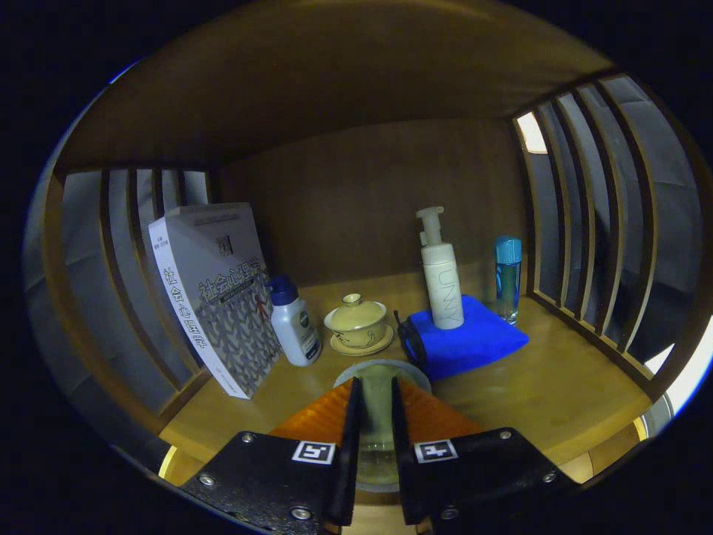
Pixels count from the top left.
Operator: Which is farther away in this picture, the spot at [532, 319] or the spot at [521, 409]?
Robot: The spot at [532, 319] is the farther one.
Operator: Could you estimate how far the spot at [430, 365] is from the camera?
Robot: The camera is 23.6 centimeters from the spot at [430, 365].
Operator: what depth is the spot at [446, 276] at
Robot: Roughly 29.1 centimeters.
Operator: how about the spot at [190, 231], is it farther than 9 centimeters from the camera
True or false?
Robot: True
Operator: the depth at the spot at [454, 329]?
Robot: The depth is 29.0 centimeters.
Operator: I want to know how far the spot at [489, 151] is from the camera.
Robot: Looks like 30.1 centimeters.
